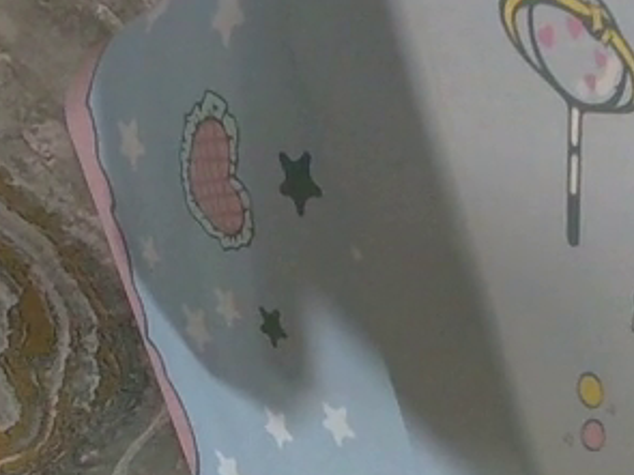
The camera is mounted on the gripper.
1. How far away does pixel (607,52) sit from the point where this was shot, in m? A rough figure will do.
0.09m
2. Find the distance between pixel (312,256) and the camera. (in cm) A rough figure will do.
9cm
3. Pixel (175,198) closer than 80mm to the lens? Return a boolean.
false
